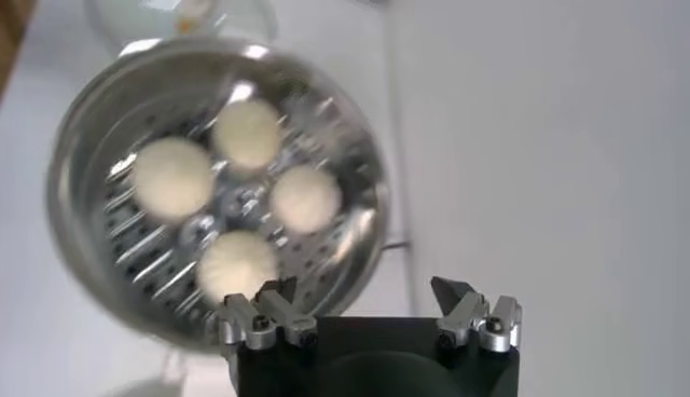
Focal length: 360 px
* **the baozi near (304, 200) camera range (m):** 0.38
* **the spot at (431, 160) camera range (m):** 0.61
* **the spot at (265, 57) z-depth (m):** 0.39
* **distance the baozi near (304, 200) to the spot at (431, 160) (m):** 0.31
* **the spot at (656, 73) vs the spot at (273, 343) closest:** spot at (273, 343)
